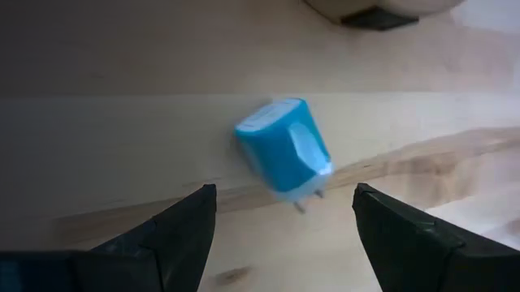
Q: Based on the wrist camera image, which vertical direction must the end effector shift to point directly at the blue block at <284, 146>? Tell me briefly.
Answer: Up.
